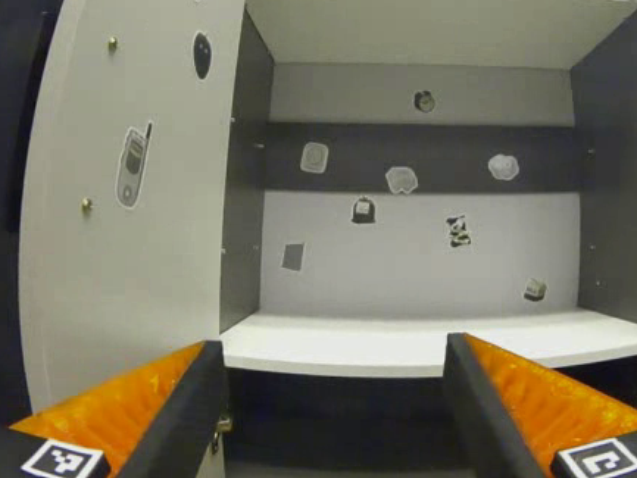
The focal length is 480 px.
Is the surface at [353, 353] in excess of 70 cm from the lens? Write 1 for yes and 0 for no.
0

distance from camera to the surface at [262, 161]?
75.8 cm

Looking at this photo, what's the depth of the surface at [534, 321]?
63.3 cm

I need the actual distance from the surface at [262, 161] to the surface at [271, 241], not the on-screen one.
15.3 cm

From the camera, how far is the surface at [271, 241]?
78.5 cm

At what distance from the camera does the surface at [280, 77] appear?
76.0 cm

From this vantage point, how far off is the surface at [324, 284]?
77.9 cm

